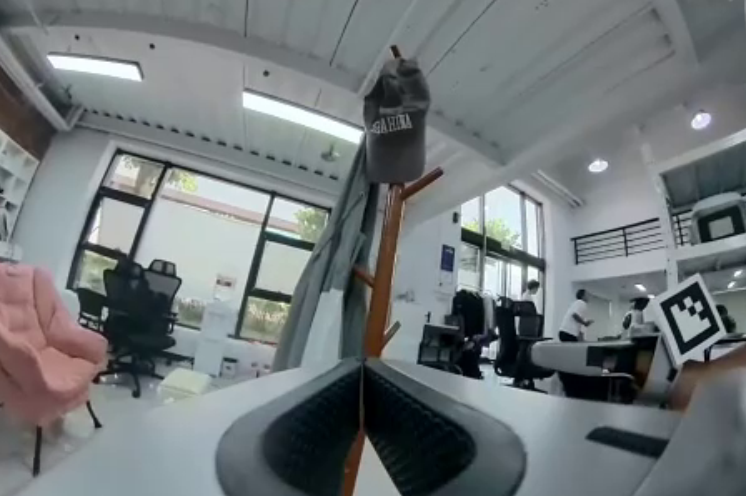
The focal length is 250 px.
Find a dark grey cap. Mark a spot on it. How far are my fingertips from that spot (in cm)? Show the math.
Where the fingertips would meet: at (379, 349), depth: about 11.0 cm
Dark grey cap: at (398, 130), depth: about 44.1 cm
Forward = object depth - fingertip depth = 44.1 - 11.0 = 33.1 cm
Right of the fingertips: about 6.0 cm
Down from the fingertips: about -24.2 cm
Total distance = sqrt(forward^2 + right^2 + down^2) = sqrt(33.1^2 + 6.0^2 + (-24.2)^2) = 41.4 cm
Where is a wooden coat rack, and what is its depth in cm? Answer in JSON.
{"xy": [377, 278], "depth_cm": 42.8}
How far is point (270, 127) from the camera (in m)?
2.80
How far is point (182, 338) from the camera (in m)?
2.76
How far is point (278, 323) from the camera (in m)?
3.55
